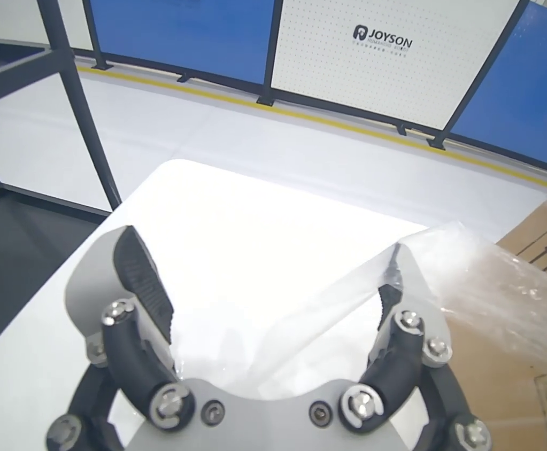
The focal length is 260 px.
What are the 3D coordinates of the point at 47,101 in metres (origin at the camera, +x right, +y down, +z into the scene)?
(-1.537, -0.847, 1.633)

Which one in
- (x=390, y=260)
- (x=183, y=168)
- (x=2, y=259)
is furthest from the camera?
(x=2, y=259)

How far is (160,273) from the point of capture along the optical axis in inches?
9.98

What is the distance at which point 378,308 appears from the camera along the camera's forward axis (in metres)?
0.27

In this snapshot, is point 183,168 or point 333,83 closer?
point 183,168

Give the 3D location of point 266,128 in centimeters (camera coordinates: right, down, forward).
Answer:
(-4.9, -70.4, 187.0)

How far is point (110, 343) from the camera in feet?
0.22

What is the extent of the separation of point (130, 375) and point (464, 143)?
2.76 meters

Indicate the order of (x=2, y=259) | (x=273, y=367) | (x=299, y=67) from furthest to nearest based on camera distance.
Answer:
(x=299, y=67)
(x=2, y=259)
(x=273, y=367)

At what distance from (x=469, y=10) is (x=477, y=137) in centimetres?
95.8

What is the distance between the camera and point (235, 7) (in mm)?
1742

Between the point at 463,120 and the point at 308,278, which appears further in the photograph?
the point at 463,120

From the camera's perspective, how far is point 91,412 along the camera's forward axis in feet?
0.22

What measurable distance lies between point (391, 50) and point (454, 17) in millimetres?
414

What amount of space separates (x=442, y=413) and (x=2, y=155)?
189.5cm

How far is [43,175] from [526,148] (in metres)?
3.38

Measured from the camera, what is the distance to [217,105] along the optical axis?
1989mm

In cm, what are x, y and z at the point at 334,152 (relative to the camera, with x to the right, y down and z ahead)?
(43.0, -51.3, 180.8)

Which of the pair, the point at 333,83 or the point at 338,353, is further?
the point at 333,83

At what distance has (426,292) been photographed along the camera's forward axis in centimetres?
9.5

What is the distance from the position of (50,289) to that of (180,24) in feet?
7.58

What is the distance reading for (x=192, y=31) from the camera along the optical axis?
1.88 metres

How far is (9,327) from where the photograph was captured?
193 millimetres
